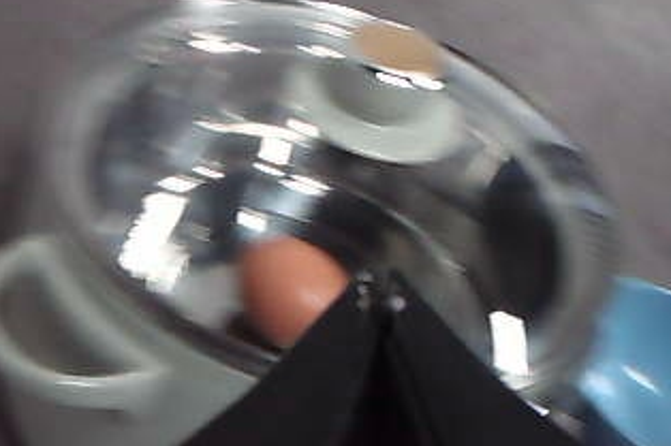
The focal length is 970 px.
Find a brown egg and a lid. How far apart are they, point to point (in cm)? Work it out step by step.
Brown egg: at (293, 278), depth: about 40.5 cm
Lid: at (227, 122), depth: about 45.6 cm
Difference in the image plane: about 7.4 cm
Depth difference = 45.6 - 40.5 = 5.1 cm
Total distance = sqrt(difference in the image plane^2 + depth difference^2) = sqrt(7.4^2 + 5.1^2) = 9.0 cm
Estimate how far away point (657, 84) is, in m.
0.834
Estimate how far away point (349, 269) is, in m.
0.474
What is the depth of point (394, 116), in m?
0.364
